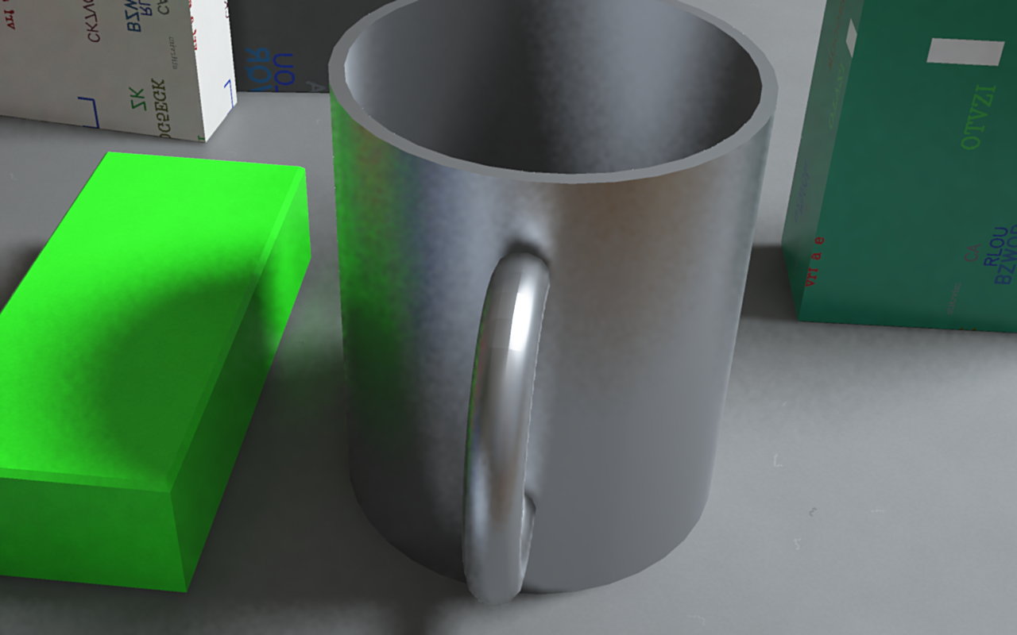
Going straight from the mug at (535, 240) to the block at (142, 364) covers 10.5 centimetres.
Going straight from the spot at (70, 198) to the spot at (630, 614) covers 21.7 centimetres.
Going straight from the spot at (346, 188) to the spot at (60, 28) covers 20.2 centimetres.
